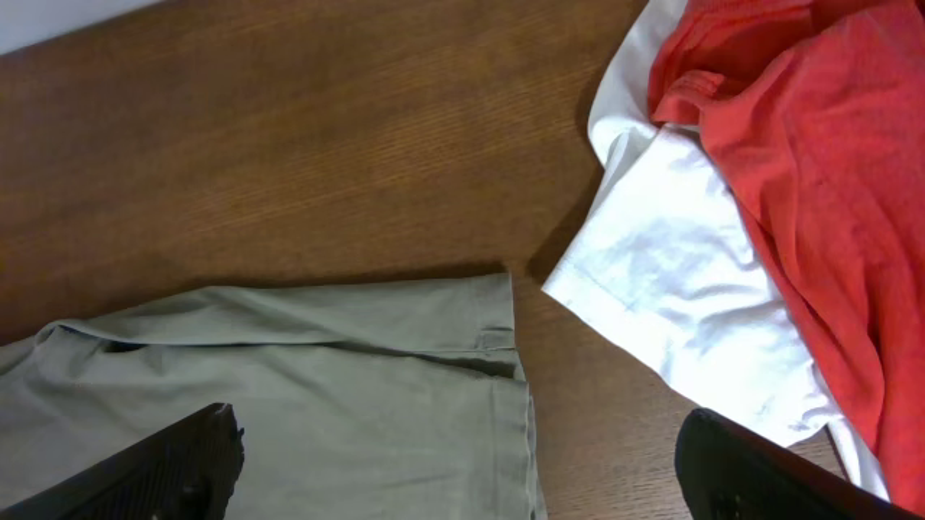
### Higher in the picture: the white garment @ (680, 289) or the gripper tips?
In the picture, the white garment @ (680, 289) appears higher than the gripper tips.

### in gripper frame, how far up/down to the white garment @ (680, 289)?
You'd move 40 millimetres down.

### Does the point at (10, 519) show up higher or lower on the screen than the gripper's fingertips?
The point at (10, 519) is lower in the 2D image.

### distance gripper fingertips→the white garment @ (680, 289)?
That's about 178 millimetres.

